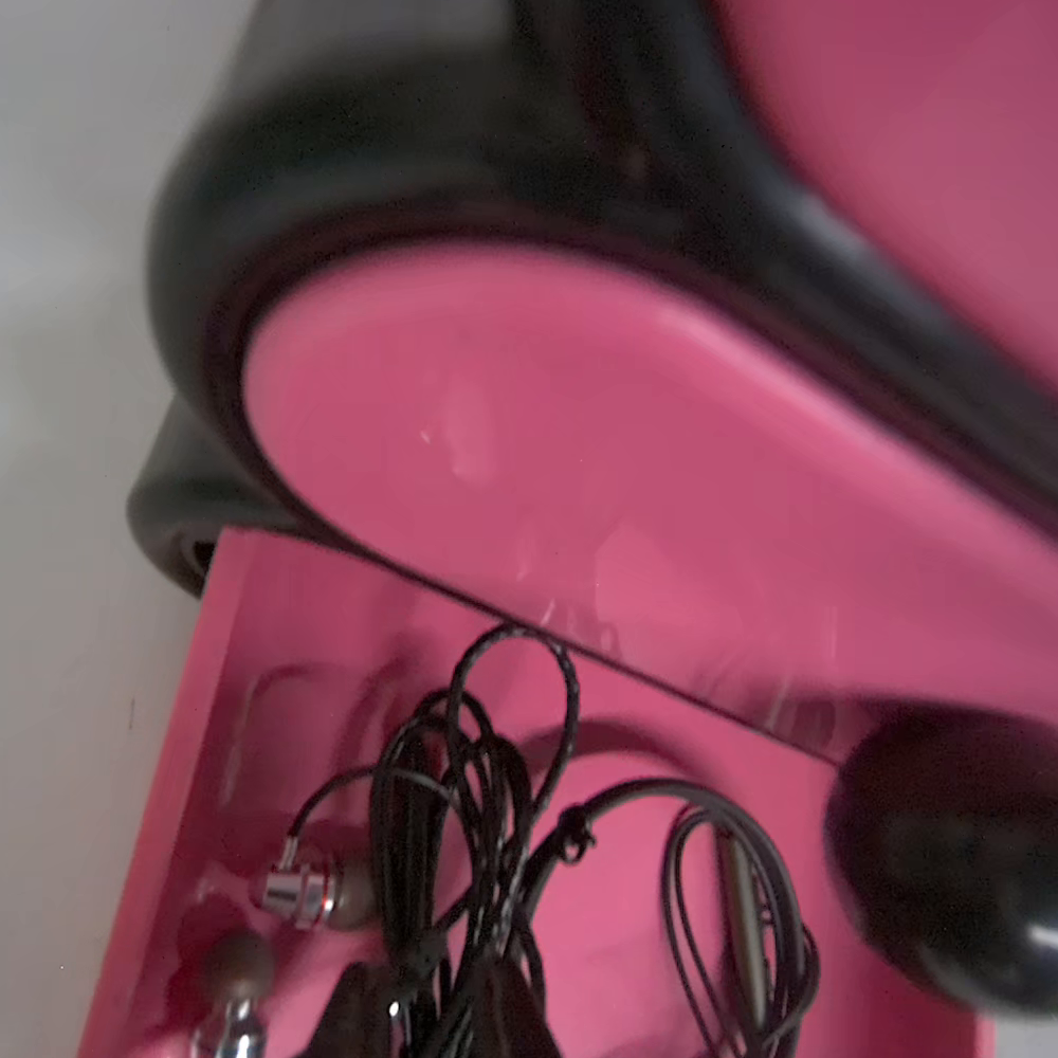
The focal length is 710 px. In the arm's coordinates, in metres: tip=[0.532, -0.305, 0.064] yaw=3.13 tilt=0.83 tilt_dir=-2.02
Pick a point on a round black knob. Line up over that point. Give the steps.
Round black knob: pixel (995, 846)
Spot straight below the gripper: (358, 946)
Error right in the image ≈ 0.038 m
Error up in the image ≈ 0.018 m
Image right, in the arm's axes = (cos(yaw), sin(yaw)) = (cos(3.13), sin(3.13)) = (-1.000, 0.012)
Image up, in the arm's axes = (-sin(yaw), cos(yaw)) = (-0.012, -1.000)
Move = error right × image right + error up × image up = 0.038 × (-1.000, 0.012) + 0.018 × (-0.012, -1.000) = (-0.038, -0.018) m
Goal = tip + move = (0.532, -0.305) + (-0.038, -0.018) = (0.494, -0.323) m
Distance to move = √((-0.038)² + (-0.018)²) = 0.042 m
Lined up before moving (within 0.02 m)? 0.042 ≥ 0.02, so no
